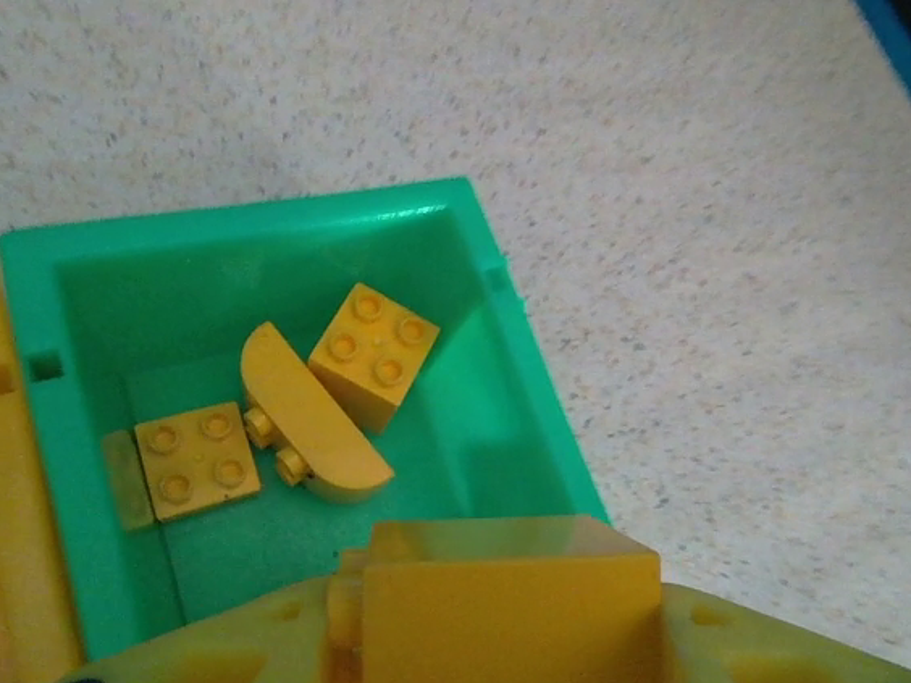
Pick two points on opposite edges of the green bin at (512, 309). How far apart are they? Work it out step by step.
Actual span ≈ 11.9 cm
Edges: (41, 448), (526, 316)
Span in pixels = √((526 - 41)² + (448 - 316)²) = 503 px
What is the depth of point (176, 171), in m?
0.242
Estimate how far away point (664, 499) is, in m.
0.264
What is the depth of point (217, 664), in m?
0.067
